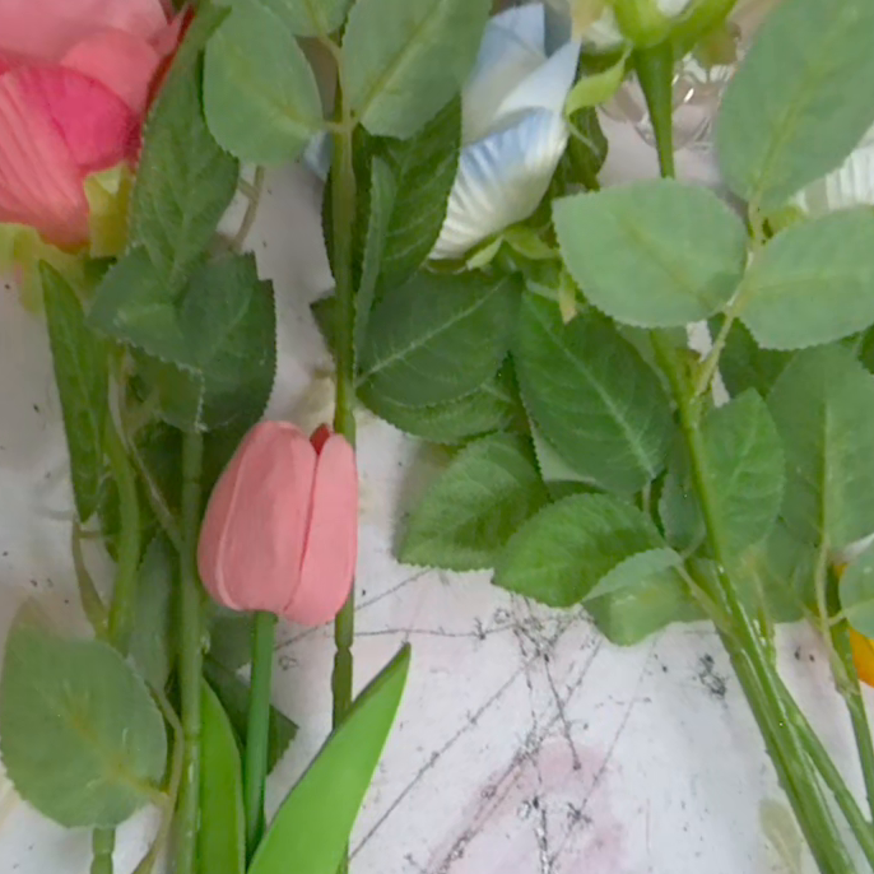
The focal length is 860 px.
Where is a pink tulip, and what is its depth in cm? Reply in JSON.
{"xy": [278, 543], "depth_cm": 19.1}
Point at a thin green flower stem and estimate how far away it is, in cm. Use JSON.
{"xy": [345, 167], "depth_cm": 21.9}
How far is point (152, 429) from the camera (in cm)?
20.9
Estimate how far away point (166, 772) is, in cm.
20.2
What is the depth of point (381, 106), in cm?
22.1
